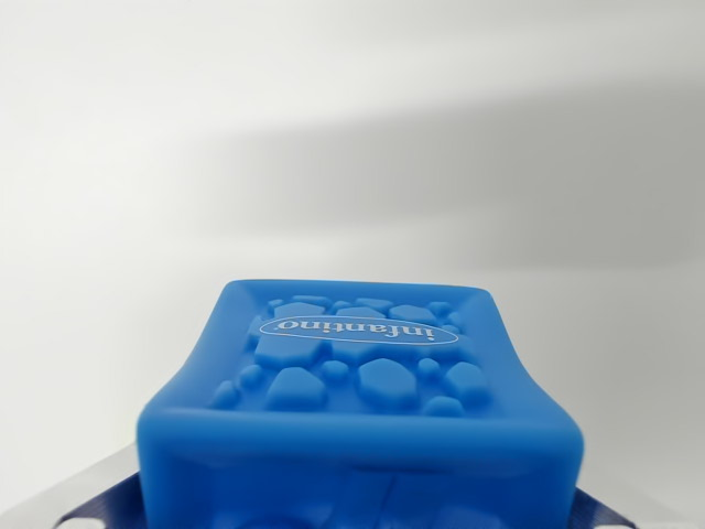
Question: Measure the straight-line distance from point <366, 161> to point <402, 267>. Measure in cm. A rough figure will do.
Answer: 5 cm.

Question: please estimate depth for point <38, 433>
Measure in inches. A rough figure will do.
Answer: 11 in.

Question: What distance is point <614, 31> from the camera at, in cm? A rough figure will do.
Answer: 22 cm.

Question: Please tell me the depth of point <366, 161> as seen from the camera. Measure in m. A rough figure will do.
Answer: 0.23 m.

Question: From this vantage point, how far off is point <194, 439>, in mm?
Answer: 70 mm.

